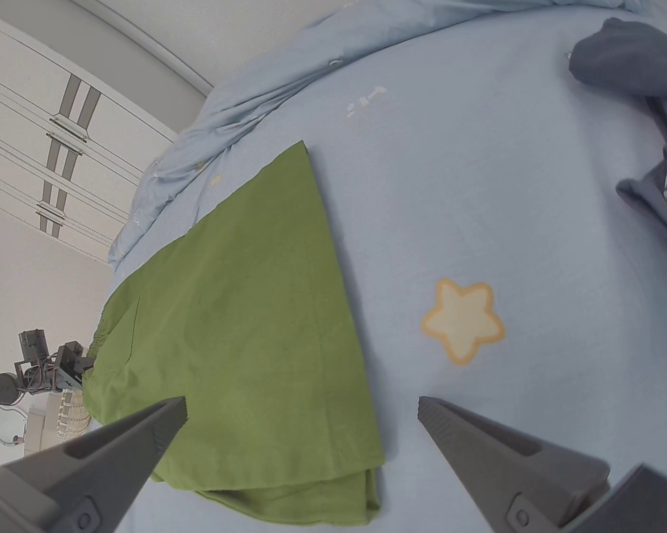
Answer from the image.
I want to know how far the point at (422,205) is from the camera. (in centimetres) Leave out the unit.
14.0
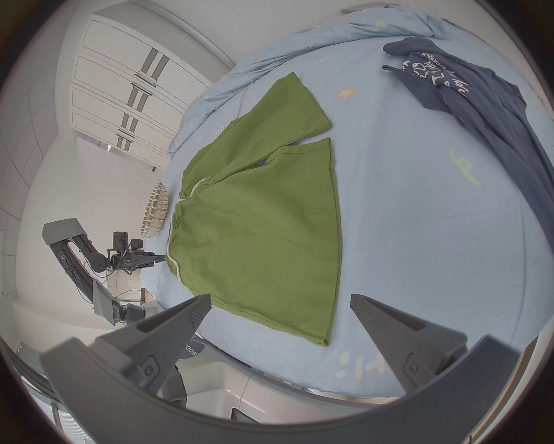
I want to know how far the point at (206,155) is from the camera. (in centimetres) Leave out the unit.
36.5
